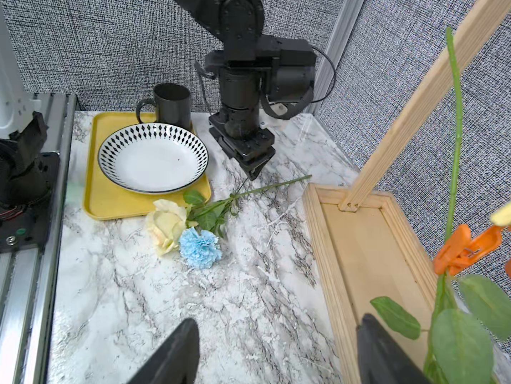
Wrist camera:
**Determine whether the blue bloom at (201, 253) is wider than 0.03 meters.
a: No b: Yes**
b

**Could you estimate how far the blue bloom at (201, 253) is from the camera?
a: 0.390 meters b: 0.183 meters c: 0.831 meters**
a

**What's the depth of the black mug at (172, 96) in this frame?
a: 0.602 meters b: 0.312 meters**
a

